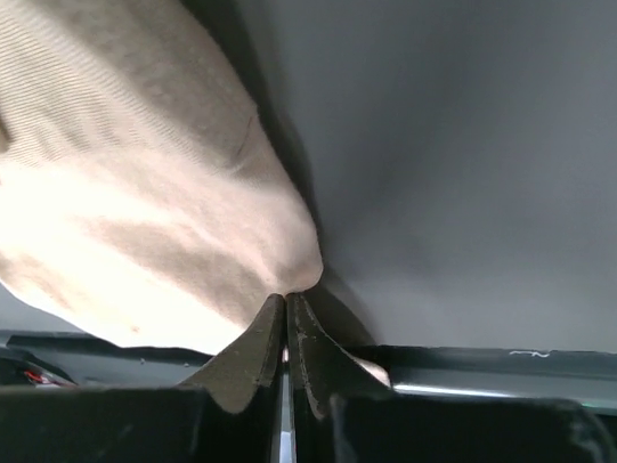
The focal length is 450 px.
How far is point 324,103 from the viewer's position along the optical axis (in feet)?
0.286

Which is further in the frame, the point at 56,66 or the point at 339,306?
the point at 339,306

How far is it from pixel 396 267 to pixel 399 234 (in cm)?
1.6

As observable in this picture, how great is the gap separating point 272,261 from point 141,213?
43 mm

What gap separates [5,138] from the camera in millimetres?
114

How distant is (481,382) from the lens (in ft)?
0.602

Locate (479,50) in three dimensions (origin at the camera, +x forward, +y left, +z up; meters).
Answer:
(0.070, -0.027, 0.028)

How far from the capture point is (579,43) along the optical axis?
65 millimetres

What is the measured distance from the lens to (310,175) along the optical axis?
106 mm

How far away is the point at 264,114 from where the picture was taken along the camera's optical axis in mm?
95

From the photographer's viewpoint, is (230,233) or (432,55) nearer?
(432,55)

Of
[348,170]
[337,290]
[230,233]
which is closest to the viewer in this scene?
[348,170]

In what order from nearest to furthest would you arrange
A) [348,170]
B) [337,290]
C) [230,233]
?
[348,170], [230,233], [337,290]

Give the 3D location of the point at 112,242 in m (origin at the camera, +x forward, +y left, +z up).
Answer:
(0.158, 0.070, -0.004)

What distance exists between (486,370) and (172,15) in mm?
167

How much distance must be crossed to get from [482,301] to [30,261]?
0.184m

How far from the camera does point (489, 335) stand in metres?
0.144

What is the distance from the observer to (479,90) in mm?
76

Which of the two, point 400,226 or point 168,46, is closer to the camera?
point 168,46

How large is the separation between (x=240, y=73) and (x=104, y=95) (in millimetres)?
28

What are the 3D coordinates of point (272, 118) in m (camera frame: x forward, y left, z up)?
(0.095, 0.008, 0.024)

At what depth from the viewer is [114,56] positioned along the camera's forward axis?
0.078 m

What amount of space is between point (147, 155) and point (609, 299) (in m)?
0.119
